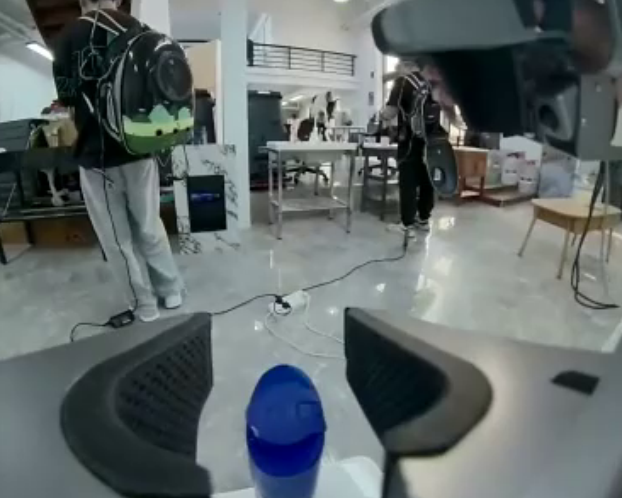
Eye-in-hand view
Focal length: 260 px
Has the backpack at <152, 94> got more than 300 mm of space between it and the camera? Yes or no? Yes
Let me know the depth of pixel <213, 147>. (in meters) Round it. 1.56 m
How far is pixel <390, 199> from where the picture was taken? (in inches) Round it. 112 in
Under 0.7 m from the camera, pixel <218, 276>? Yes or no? No
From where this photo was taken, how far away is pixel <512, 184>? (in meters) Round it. 3.83 m
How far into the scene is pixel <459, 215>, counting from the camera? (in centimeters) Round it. 289 cm
